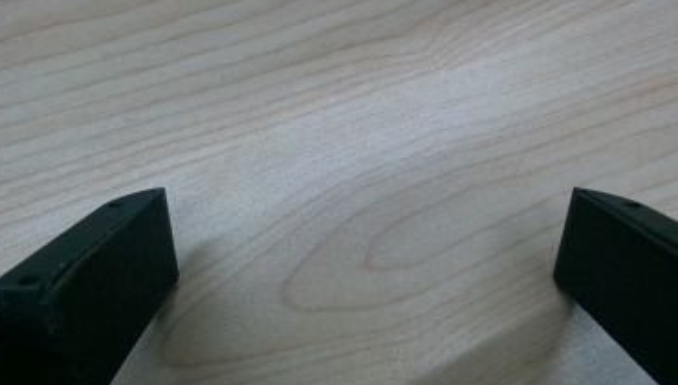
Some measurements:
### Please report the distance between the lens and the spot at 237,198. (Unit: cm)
8.0 centimetres.

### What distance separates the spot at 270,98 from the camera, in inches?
3.6 inches.

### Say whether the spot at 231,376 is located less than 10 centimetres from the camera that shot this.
Yep.

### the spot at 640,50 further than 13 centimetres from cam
Nope.

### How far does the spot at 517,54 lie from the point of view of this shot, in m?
0.098 metres.

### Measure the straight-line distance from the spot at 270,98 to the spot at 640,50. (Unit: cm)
9.2 centimetres.

